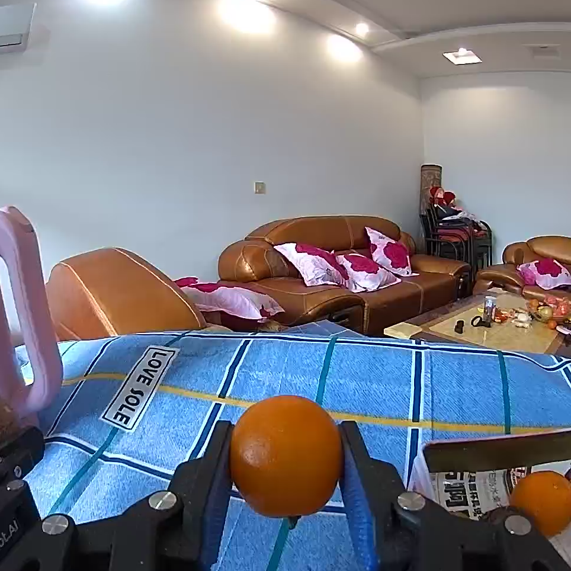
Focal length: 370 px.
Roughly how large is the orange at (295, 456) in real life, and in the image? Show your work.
Physical size ≈ 3.3 cm
Opposite edges: (230, 456), (342, 456)
Size in the image = 342 − 230 = 112 px
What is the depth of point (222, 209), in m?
2.416
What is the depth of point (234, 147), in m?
2.341
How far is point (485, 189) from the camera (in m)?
3.443
